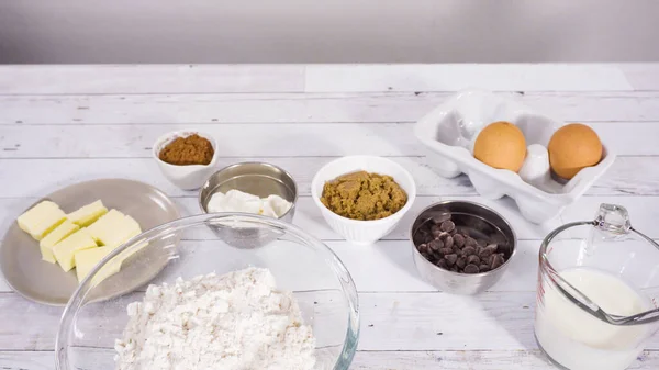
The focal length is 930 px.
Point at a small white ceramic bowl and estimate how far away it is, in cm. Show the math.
Location: (358, 225)
Edges: (313, 200), (415, 193)
Apparent span = sqrt((415 - 313)^2 + (200 - 193)^2) = 102 px
Actual span ≈ 8.7 cm
Depth = focal length * actual span / apparent span = 930 * 8.7 / 102 = 79.3 cm
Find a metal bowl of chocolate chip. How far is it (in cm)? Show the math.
Location: (461, 246)
Edges: (411, 237), (514, 255)
Apparent span = sqrt((514 - 411)^2 + (255 - 237)^2) = 105 px
Actual span ≈ 8.4 cm
Depth = focal length * actual span / apparent span = 930 * 8.4 / 105 = 74.4 cm
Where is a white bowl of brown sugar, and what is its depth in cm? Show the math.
Location: (362, 197)
Edges: (312, 195), (415, 197)
Apparent span = sqrt((415 - 312)^2 + (197 - 195)^2) = 103 px
Actual span ≈ 8.7 cm
Depth = focal length * actual span / apparent span = 930 * 8.7 / 103 = 78.6 cm
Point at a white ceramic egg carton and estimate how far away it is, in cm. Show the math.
Location: (489, 180)
Edges: (427, 114), (581, 193)
Apparent span = sqrt((581 - 427)^2 + (193 - 114)^2) = 173 px
Actual span ≈ 15.5 cm
Depth = focal length * actual span / apparent span = 930 * 15.5 / 173 = 83.3 cm
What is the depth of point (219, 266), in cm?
74.4
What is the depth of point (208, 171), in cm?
83.2
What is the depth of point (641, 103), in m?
0.94
